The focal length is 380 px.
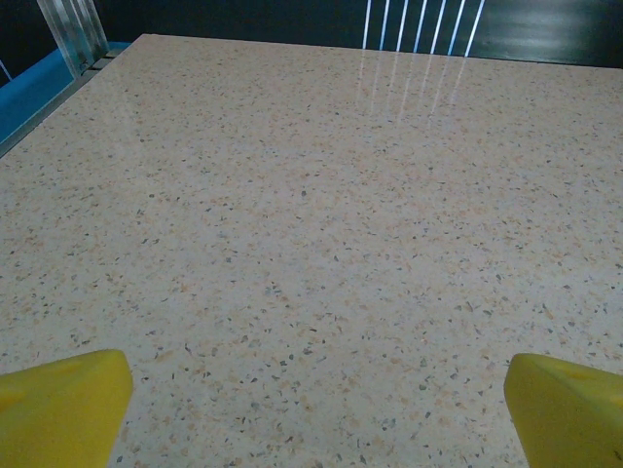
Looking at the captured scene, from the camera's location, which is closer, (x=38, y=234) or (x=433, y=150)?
(x=38, y=234)

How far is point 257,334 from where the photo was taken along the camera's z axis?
18.2cm

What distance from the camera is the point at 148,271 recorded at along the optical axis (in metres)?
0.21

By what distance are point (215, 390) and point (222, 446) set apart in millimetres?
23

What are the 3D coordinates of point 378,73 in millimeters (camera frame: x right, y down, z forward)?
(66, -159, 375)

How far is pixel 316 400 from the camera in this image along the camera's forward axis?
0.16 meters

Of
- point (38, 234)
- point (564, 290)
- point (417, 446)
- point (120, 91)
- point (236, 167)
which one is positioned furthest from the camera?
point (120, 91)

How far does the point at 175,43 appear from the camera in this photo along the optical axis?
41.8 cm

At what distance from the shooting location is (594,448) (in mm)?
65

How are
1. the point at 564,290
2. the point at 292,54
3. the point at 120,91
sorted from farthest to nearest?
the point at 292,54 > the point at 120,91 > the point at 564,290

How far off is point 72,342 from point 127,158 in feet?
0.48

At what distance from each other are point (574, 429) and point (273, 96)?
0.33 metres

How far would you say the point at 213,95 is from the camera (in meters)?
0.34

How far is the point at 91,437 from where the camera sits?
78mm

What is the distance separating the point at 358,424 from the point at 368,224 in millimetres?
116

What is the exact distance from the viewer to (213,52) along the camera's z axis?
404 mm

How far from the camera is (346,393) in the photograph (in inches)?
6.47

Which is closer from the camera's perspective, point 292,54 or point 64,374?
point 64,374

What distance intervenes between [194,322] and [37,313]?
0.262ft

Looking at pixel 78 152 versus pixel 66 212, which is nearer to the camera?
pixel 66 212

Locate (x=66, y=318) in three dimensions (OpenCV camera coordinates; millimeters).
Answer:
(-121, 42, 186)

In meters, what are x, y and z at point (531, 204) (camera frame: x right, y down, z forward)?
(0.146, -0.019, 0.250)

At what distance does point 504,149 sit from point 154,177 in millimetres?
261
